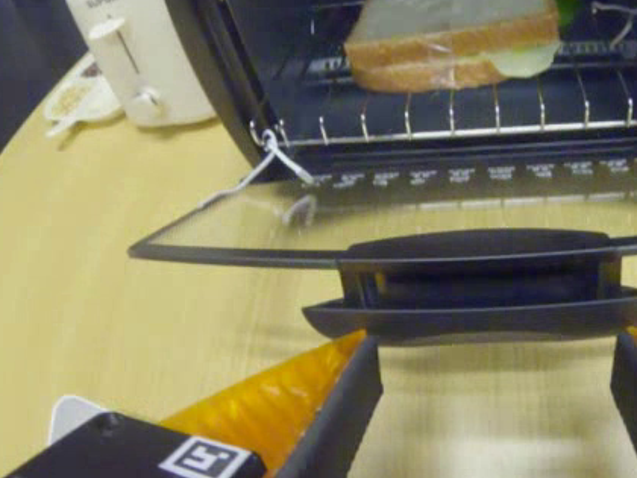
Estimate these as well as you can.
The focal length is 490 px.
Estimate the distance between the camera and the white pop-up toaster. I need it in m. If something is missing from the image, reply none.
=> 0.292
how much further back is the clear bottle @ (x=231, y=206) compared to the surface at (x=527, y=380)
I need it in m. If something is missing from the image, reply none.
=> none
